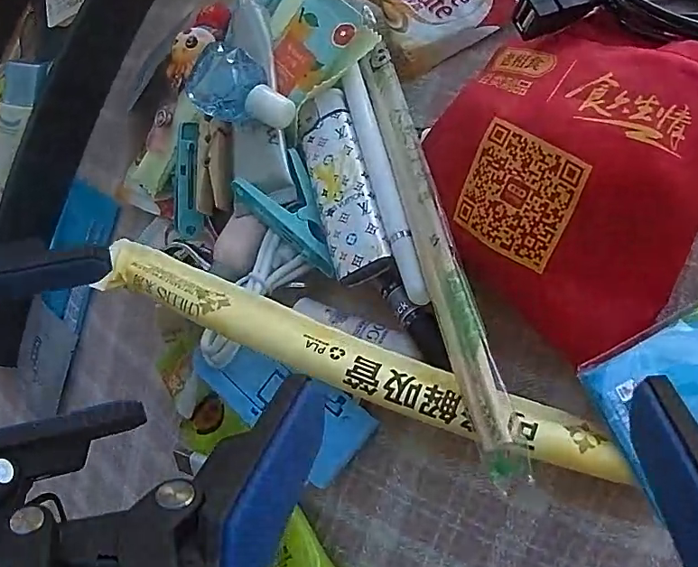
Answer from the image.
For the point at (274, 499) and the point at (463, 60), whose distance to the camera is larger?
point at (463, 60)
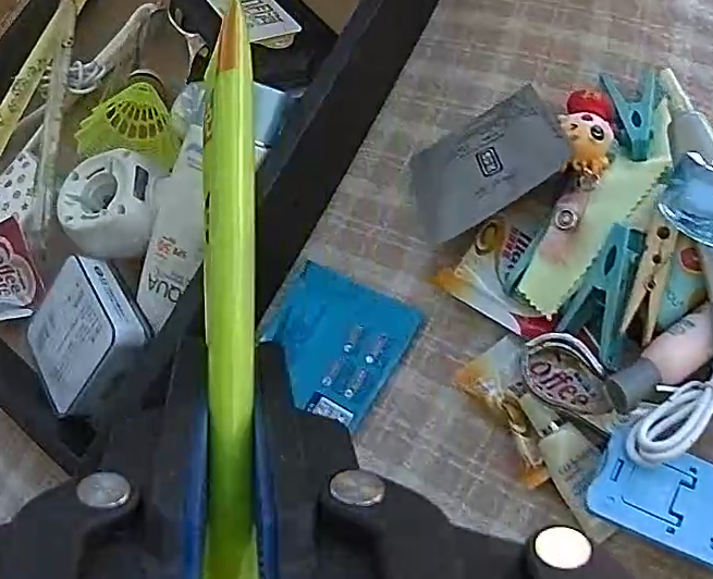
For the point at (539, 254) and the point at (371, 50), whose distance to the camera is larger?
point at (371, 50)
